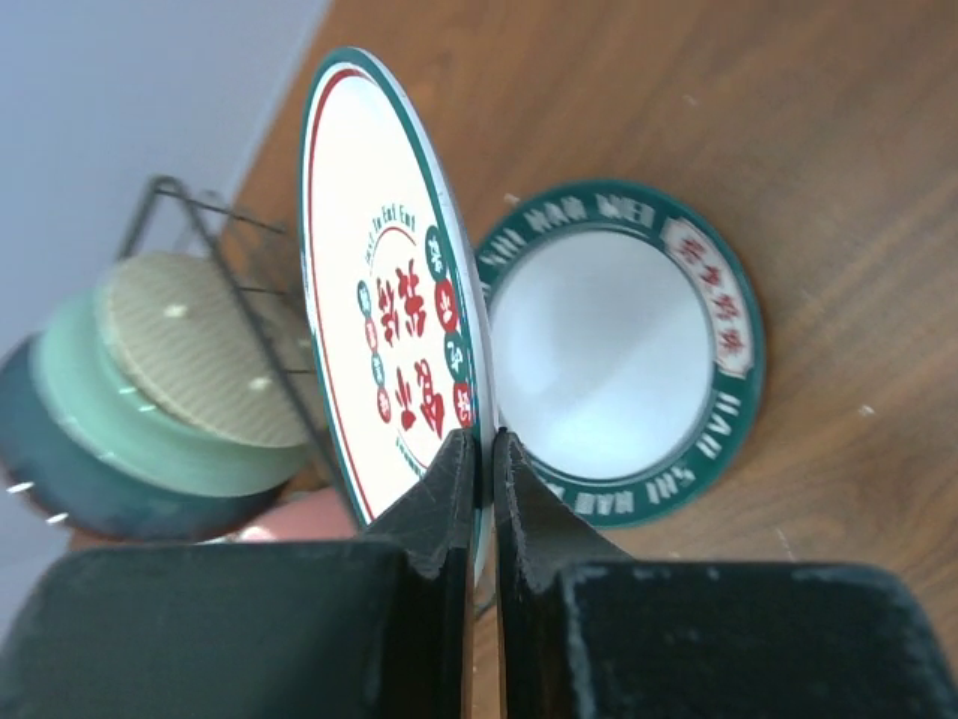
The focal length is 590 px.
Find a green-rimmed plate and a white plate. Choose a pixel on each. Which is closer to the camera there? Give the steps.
Green-rimmed plate: at (626, 322), depth ≈ 34.8 cm
White plate: at (394, 298), depth ≈ 22.9 cm
Comparison: 22.9 < 34.8
Closer to the camera: white plate
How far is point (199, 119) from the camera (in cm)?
50.5
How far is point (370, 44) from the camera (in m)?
0.462
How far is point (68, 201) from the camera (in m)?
0.494
